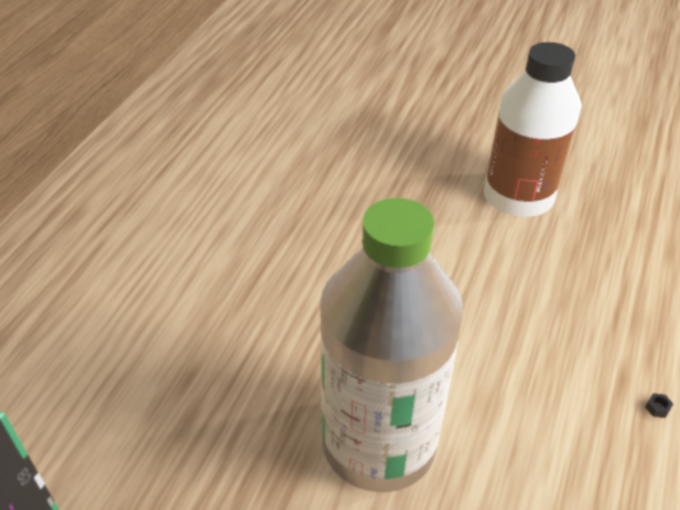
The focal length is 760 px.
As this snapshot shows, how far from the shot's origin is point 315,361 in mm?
487

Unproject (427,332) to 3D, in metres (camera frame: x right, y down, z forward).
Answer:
(0.039, 0.035, 0.338)

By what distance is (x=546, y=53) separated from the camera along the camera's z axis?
0.52 meters

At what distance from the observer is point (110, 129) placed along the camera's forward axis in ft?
2.18

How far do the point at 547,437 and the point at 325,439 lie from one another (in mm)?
132

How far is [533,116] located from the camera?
20.75 inches

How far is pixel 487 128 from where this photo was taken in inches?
26.22

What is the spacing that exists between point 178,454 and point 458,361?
7.25 inches

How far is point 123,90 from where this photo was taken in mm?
2346

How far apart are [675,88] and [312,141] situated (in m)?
0.33

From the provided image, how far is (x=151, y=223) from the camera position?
0.58m

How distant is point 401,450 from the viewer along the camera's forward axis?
393 mm

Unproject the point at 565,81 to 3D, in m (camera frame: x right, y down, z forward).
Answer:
(0.150, -0.116, 0.523)

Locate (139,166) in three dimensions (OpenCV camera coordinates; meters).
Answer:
(-0.166, -0.073, 0.627)

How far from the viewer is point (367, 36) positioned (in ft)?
2.54
